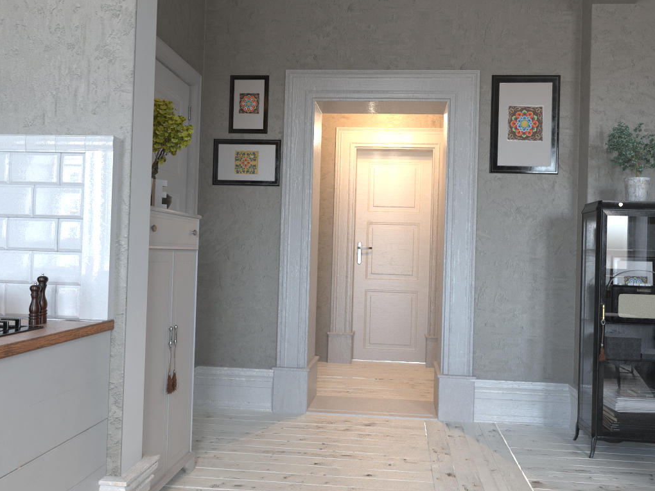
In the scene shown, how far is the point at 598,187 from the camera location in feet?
11.7

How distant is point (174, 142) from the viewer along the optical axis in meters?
2.81

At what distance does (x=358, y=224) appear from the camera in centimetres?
595

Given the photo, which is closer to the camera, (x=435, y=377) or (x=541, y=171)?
(x=541, y=171)

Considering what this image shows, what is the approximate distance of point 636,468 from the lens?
9.86 ft

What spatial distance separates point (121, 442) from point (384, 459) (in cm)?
152

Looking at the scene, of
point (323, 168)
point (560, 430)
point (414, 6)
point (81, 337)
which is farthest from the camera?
point (323, 168)

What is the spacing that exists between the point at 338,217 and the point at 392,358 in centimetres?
157

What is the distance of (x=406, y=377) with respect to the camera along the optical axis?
17.0 feet

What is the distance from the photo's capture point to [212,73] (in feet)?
13.5

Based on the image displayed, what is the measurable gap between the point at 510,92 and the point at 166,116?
2341mm

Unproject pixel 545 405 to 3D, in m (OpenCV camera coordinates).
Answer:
(1.47, 1.08, 3.78)

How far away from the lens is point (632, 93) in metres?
3.56

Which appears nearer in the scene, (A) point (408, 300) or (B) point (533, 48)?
(B) point (533, 48)

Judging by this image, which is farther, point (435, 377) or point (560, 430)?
point (435, 377)

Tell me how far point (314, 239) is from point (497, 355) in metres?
1.53

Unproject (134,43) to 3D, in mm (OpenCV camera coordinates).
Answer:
(-704, -737, 2111)

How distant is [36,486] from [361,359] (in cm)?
442

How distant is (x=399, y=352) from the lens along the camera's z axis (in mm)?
5878

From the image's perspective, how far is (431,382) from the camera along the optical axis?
4969 mm

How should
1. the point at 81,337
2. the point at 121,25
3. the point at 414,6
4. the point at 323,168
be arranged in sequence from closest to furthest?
the point at 81,337, the point at 121,25, the point at 414,6, the point at 323,168

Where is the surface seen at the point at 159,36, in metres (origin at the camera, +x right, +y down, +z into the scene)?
(-0.99, -1.23, 3.39)

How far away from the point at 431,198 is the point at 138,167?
13.4ft
